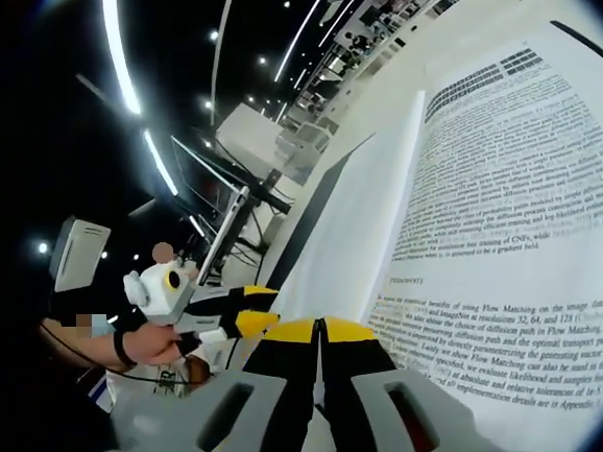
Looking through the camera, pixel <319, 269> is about 0.232 m away.
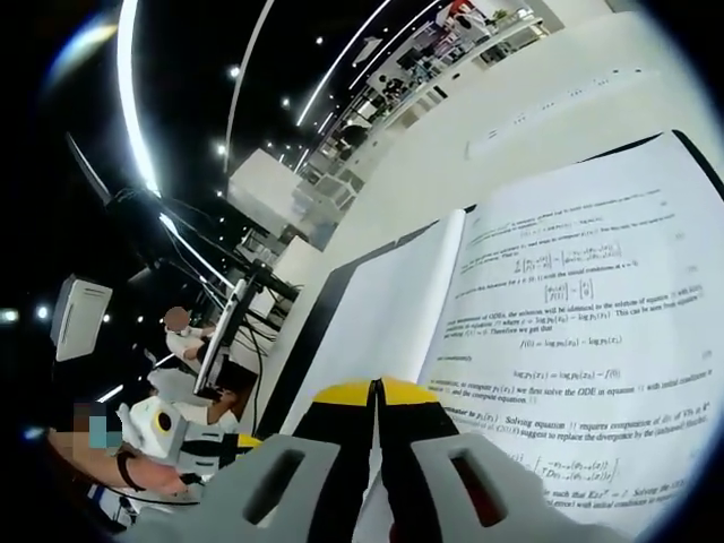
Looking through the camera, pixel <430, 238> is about 0.217 m away.
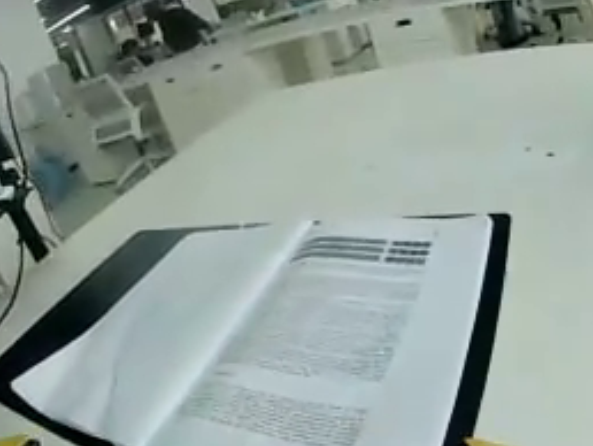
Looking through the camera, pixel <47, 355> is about 0.443 m away.
